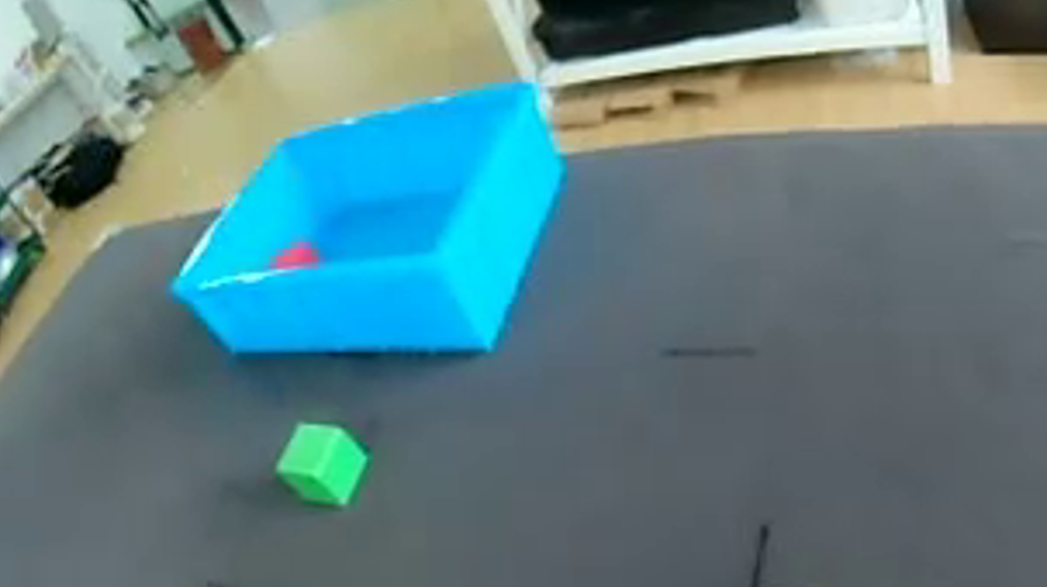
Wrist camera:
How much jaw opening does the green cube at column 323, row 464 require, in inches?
1.8
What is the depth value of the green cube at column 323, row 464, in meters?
0.358
